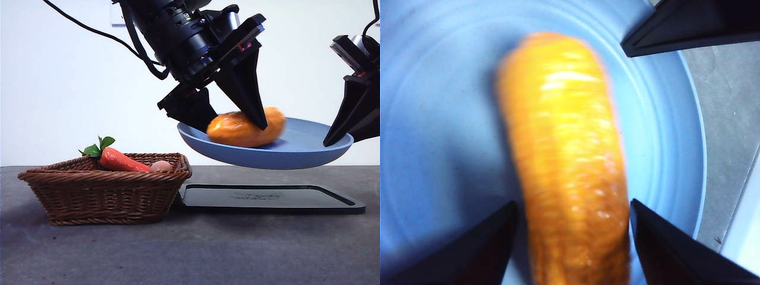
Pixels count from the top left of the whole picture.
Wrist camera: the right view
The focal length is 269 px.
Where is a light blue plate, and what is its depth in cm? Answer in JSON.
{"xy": [439, 118], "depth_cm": 13.4}
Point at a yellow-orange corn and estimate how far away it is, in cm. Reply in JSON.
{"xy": [564, 161], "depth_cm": 10.9}
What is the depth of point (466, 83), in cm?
14.2
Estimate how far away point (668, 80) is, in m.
0.196
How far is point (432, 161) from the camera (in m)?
0.131
